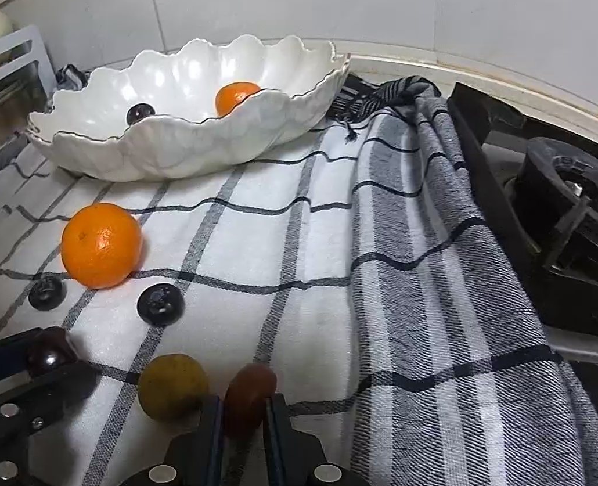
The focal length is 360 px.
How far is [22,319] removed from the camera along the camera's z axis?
0.16 metres

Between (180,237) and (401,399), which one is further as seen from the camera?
(180,237)

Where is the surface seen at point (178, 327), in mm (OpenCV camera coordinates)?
(-55, 38, 154)

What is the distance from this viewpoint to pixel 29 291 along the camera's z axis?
0.17 m

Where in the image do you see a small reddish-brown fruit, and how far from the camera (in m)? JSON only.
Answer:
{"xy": [248, 395], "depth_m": 0.113}

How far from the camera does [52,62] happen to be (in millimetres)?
412

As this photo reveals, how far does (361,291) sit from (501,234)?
0.07m

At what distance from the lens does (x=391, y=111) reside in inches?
12.07

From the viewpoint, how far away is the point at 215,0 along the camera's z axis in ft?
1.17

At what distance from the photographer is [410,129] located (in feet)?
0.96

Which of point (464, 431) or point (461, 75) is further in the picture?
point (461, 75)

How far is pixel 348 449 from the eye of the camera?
0.11 metres

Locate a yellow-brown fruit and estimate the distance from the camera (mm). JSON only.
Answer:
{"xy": [172, 387], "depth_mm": 114}

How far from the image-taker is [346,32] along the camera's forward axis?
14.58 inches

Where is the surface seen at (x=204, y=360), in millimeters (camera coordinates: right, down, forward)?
(-40, 49, 142)

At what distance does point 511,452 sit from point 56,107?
414 millimetres

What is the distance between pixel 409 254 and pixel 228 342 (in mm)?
100

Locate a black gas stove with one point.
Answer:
[587,223]

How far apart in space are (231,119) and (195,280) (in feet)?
0.30

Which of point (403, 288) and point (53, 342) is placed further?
point (403, 288)
